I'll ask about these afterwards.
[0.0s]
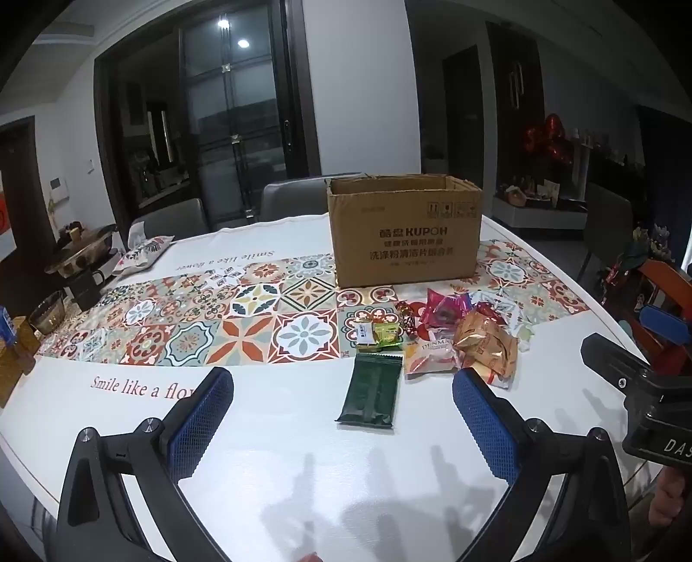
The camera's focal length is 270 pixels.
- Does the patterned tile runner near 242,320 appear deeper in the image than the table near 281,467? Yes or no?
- Yes
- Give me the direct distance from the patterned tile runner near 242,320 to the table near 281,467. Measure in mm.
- ~235 millimeters
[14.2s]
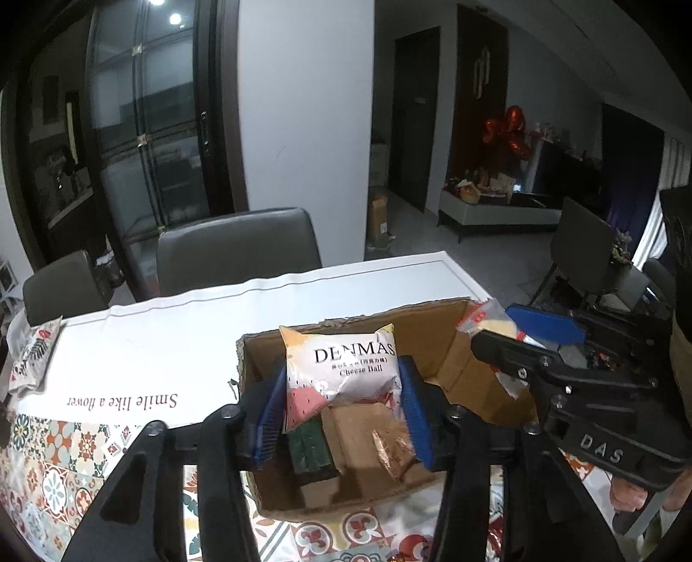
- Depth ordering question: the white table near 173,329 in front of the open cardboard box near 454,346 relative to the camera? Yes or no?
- No
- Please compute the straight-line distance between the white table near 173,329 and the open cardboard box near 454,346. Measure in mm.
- ~451 millimeters
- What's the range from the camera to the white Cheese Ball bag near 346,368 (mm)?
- ~104 millimeters
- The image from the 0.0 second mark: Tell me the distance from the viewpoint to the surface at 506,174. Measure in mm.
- ~2075 millimeters
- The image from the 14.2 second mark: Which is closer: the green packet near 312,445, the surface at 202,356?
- The green packet near 312,445
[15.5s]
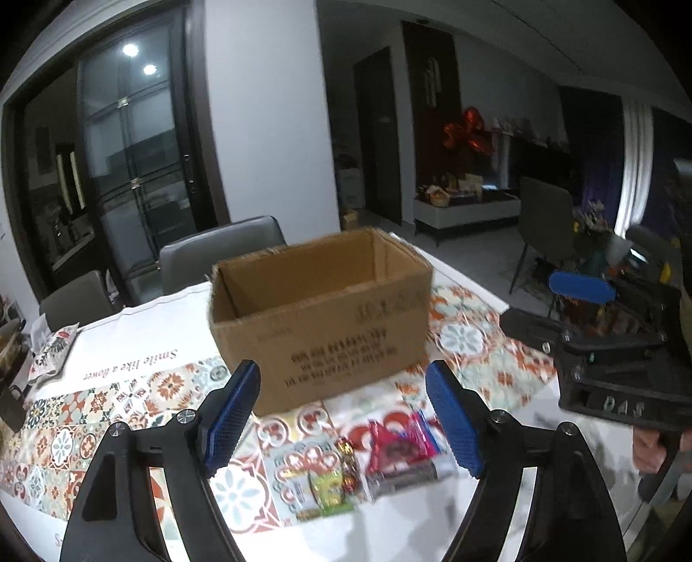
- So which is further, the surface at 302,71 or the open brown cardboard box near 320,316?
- The surface at 302,71
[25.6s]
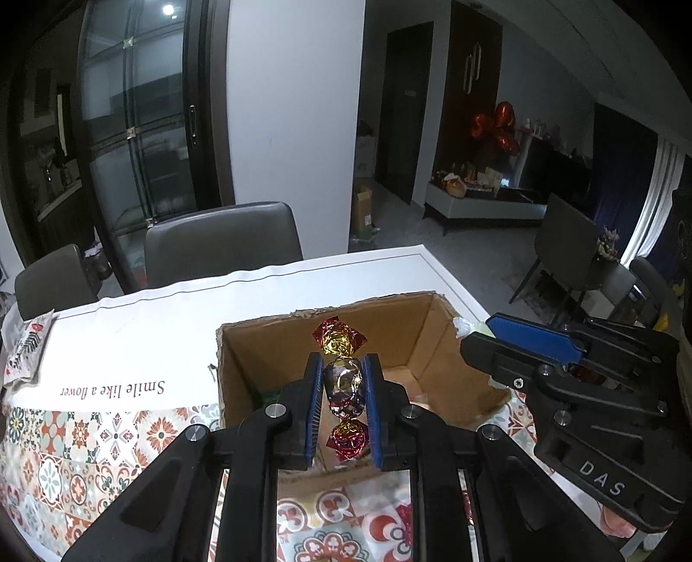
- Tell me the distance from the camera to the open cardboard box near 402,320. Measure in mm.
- ~292 millimeters
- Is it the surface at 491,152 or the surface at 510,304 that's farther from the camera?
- The surface at 491,152
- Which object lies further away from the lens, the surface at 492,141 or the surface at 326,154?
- The surface at 492,141
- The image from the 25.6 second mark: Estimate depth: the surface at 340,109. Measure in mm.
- ~994 millimeters
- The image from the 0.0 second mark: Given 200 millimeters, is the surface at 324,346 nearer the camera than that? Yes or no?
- No
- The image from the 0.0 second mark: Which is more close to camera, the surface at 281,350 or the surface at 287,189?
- The surface at 281,350
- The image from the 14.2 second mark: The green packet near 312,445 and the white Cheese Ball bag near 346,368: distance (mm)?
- ~203 millimeters
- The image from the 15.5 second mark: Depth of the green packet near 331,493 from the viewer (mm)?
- ~201 millimeters
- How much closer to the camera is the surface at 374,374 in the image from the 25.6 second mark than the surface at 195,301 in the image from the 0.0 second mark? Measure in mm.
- 336 millimeters
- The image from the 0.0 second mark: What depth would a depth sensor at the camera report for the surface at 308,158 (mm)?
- ~1343 millimeters
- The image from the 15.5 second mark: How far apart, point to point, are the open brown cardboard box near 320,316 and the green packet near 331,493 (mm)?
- ~174 millimeters
